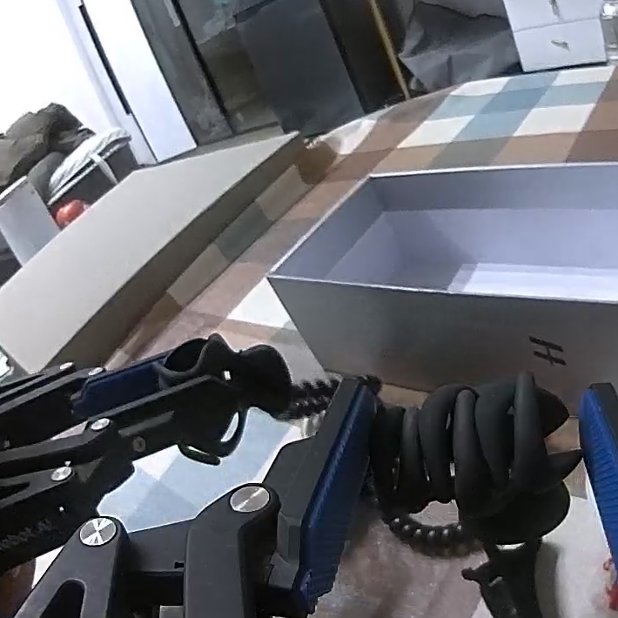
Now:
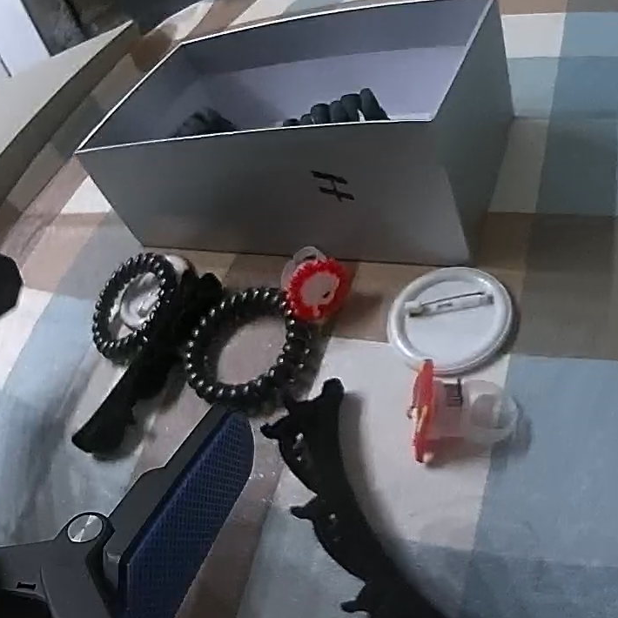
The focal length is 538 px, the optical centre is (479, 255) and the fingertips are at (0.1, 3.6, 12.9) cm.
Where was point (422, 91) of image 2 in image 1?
out of view
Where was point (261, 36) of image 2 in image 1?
[454, 181]
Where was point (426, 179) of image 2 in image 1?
out of view
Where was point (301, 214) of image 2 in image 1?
[508, 371]
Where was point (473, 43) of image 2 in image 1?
out of view
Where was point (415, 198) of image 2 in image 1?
out of view
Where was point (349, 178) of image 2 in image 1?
[565, 346]
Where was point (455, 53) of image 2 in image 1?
out of view
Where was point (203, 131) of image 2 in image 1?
[409, 279]
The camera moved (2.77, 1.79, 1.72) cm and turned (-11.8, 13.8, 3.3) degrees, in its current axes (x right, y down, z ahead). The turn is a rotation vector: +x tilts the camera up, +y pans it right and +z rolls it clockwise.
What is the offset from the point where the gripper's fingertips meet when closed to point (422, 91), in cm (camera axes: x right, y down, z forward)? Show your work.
Match in image 1: out of view, so can't triangulate
Depth ≈ 24.9 cm
Right of the camera ≈ -2.8 cm
Down from the camera ≈ -7.9 cm
From the fingertips = (right, down, depth) − fingertips = (-2.8, -7.9, 24.9) − (0.1, 3.6, 12.9) = (-2.9, -11.5, 12.0) cm
Between the fingers? no
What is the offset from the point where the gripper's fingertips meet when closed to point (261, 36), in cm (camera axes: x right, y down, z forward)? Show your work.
Match in image 1: (454, 181)
Lens distortion: too large to triangulate
Depth ≈ 24.0 cm
Right of the camera ≈ -11.1 cm
Down from the camera ≈ -11.1 cm
From the fingertips = (right, down, depth) − fingertips = (-11.1, -11.1, 24.0) − (0.1, 3.6, 12.9) = (-11.2, -14.7, 11.1) cm
Between the fingers? no
